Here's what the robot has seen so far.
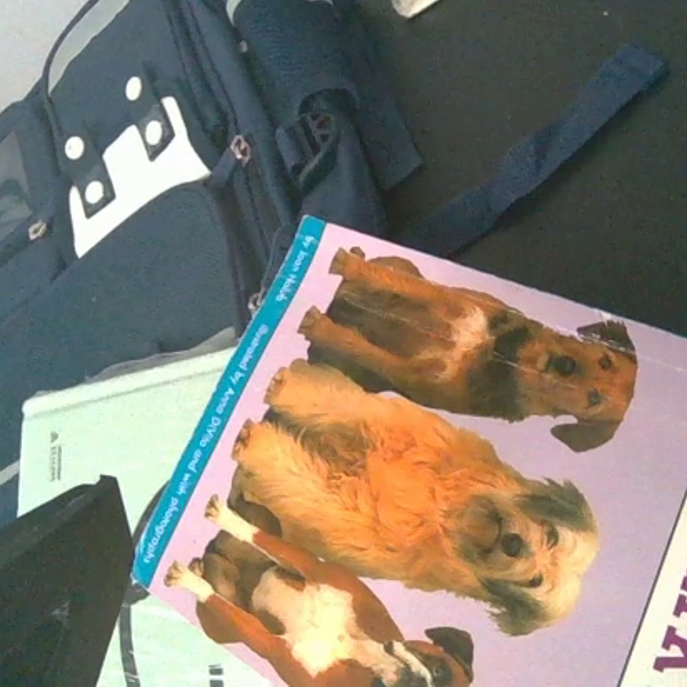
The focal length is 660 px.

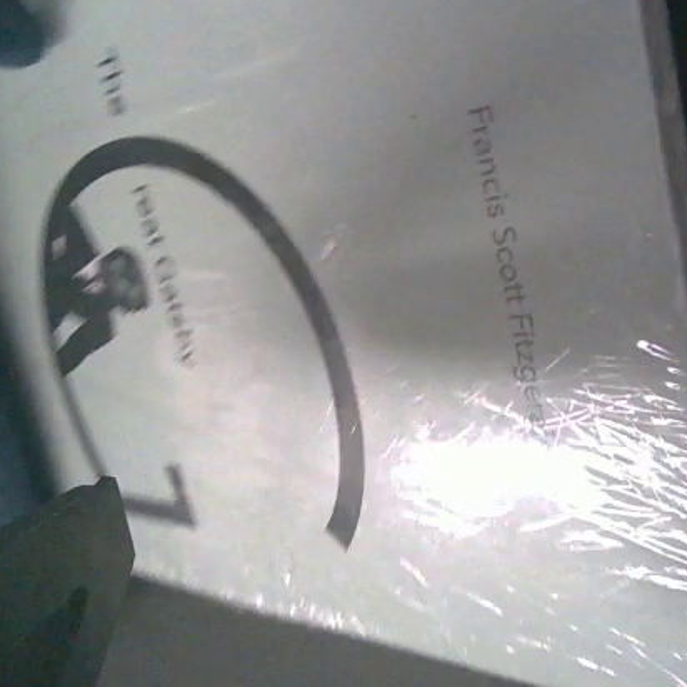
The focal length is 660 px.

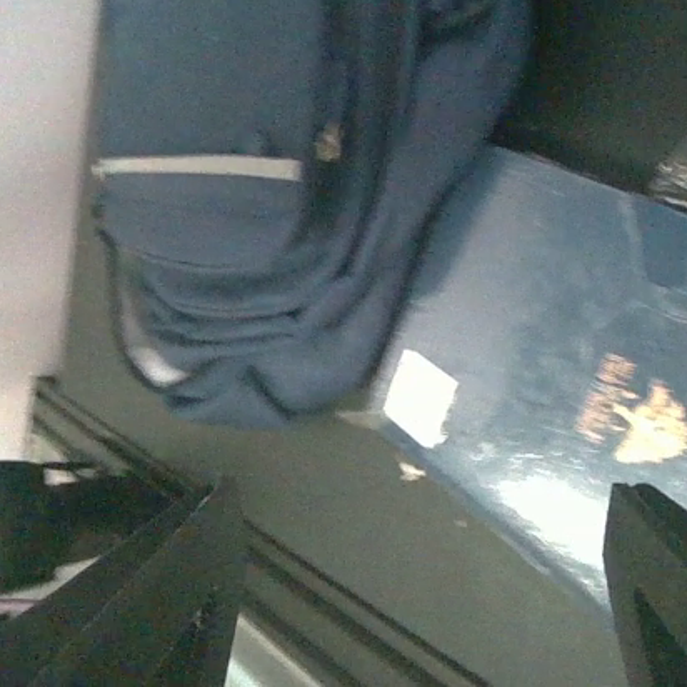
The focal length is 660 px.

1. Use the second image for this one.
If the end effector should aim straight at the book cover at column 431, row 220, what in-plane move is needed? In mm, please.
The horizontal and vertical correction to target the book cover at column 431, row 220 is 1 millimeter right and 36 millimeters up.
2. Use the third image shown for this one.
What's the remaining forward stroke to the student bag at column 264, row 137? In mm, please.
Depth-wise, along the approach, the student bag at column 264, row 137 lies in front of the fingers by 244 millimeters.
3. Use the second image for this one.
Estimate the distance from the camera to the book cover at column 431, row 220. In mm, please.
Relative to the camera, the book cover at column 431, row 220 sits at a depth of 104 millimeters.
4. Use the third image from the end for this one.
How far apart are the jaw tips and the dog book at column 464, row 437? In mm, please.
The Euclidean distance from the gripper fingertips to the dog book at column 464, row 437 is 120 millimeters.
